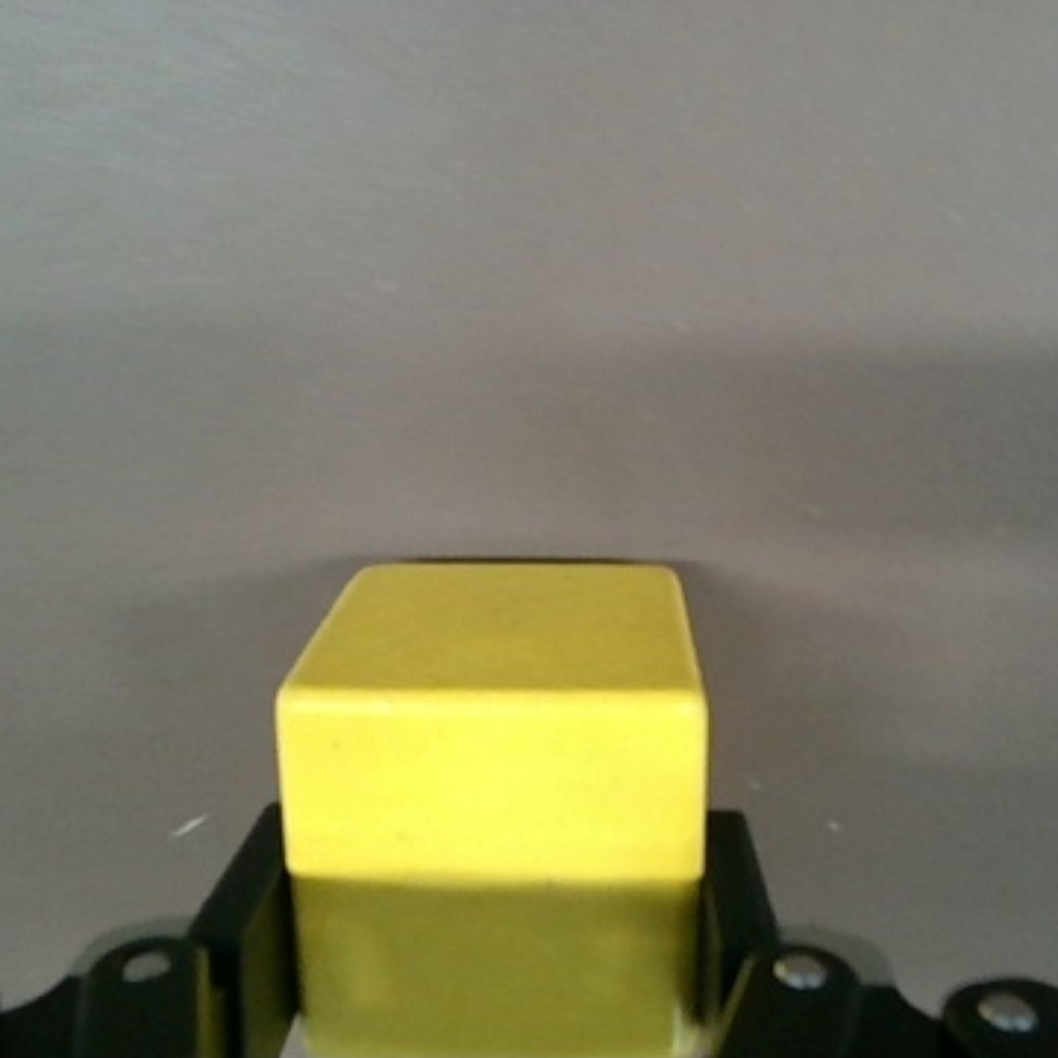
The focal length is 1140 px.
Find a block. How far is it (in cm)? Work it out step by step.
Position in the image: (492, 721)
Edge pixels: (277, 722), (706, 722)
Size in the image = 706 - 277 = 429 px
Actual size ≈ 5.0 cm
Depth = focal length * actual size / size in the image = 1140 * 5.0 / 429 = 13.3 cm
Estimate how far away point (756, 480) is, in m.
0.179
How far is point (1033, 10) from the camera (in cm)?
16.2
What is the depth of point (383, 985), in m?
0.137
